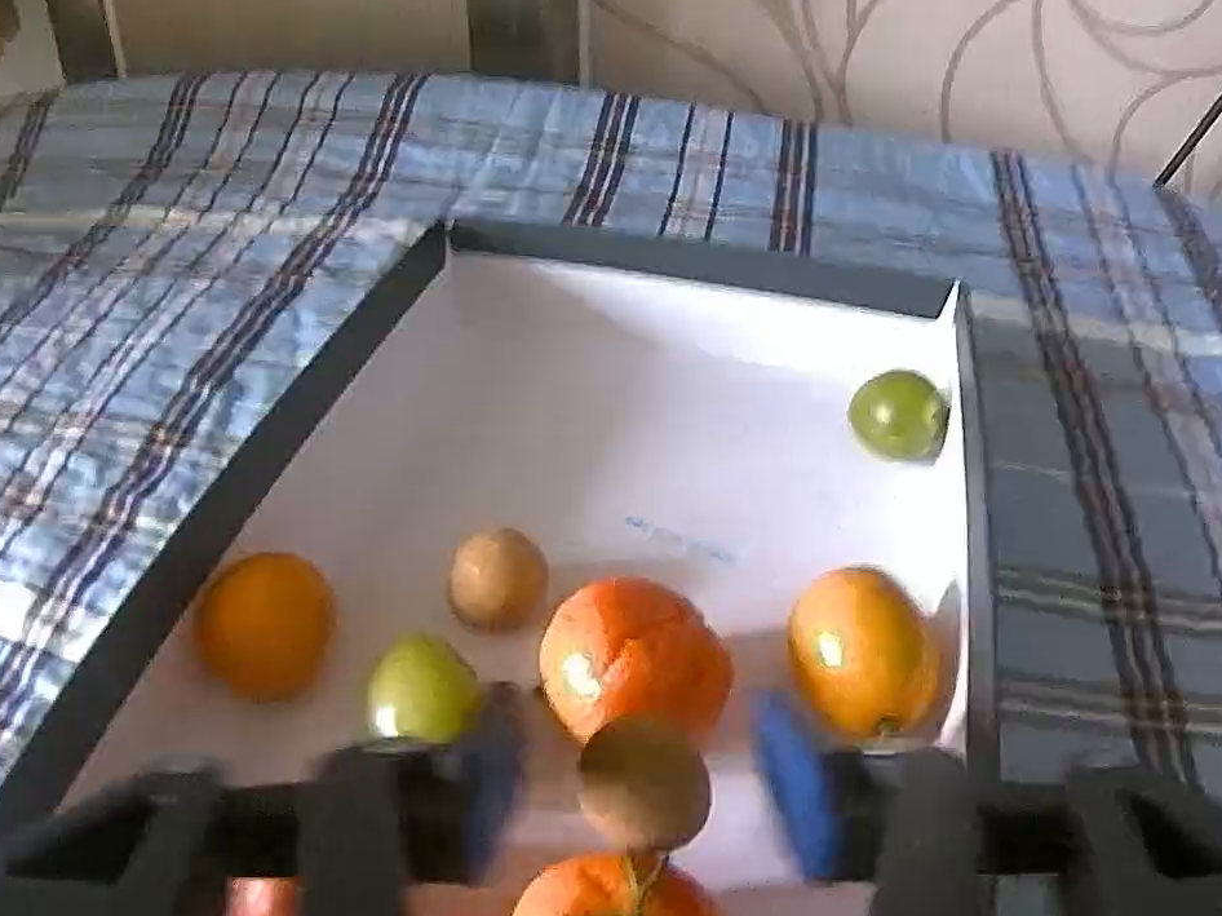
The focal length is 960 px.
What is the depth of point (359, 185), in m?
0.412
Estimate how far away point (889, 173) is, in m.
0.413
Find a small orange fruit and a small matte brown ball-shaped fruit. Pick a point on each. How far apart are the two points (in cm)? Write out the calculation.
Small orange fruit: at (621, 647), depth ~ 18.6 cm
Small matte brown ball-shaped fruit: at (499, 571), depth ~ 21.6 cm
Gap in the image plane ~ 3.1 cm
Depth gap = 21.6 - 18.6 = 3.0 cm
Straight-line distance = sqrt(gap in the image plane**2 + depth gap**2) = sqrt(3.1**2 + 3.0**2) = 4.3 cm
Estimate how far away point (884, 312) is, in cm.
29.1
